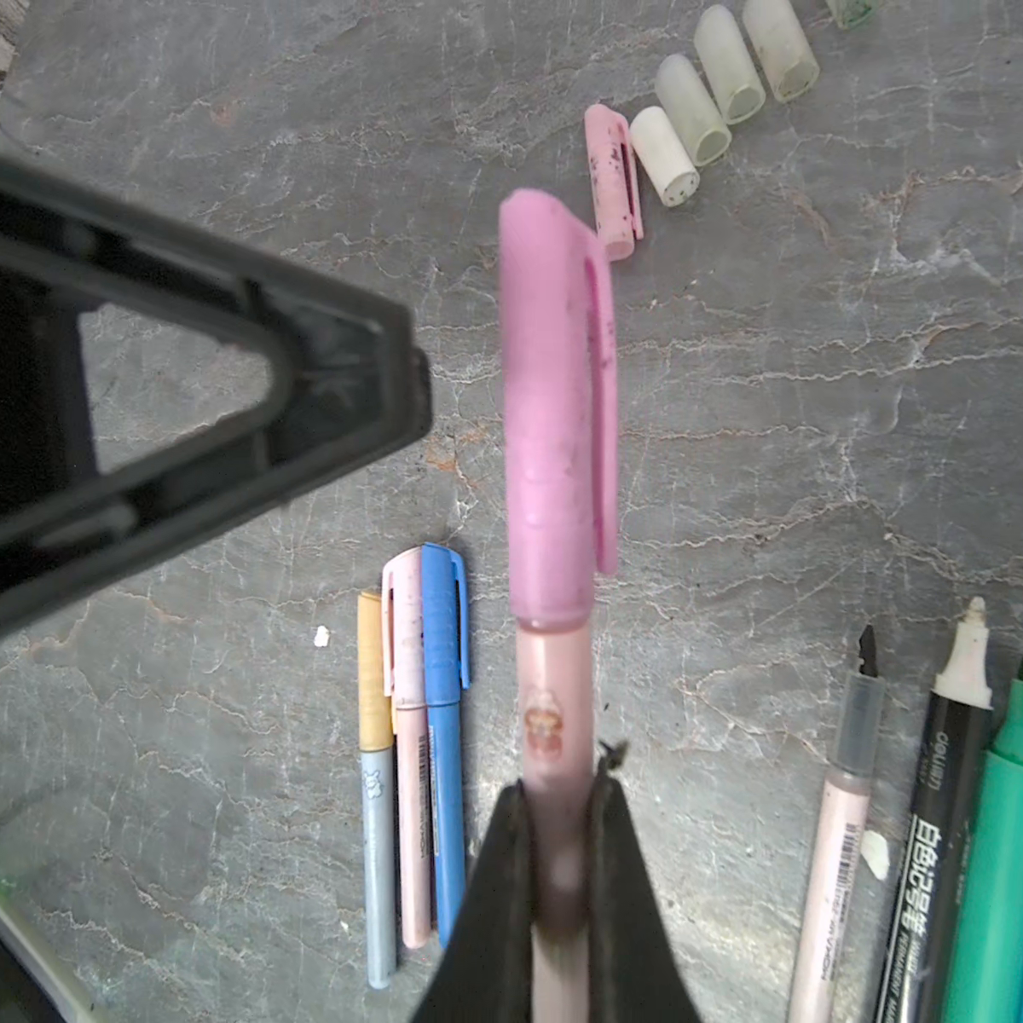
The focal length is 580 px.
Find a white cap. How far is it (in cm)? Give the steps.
Location: (658, 147)
Edge pixels: (639, 112), (686, 199)
Size in the image = sqrt((686 - 639)^2 + (199 - 112)^2) = 99 px
Physical size ≈ 3.5 cm
Depth = focal length * physical size / size in the image = 580 * 3.5 / 99 = 20.5 cm
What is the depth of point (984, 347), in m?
0.17
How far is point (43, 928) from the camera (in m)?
0.30
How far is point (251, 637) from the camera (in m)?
0.28
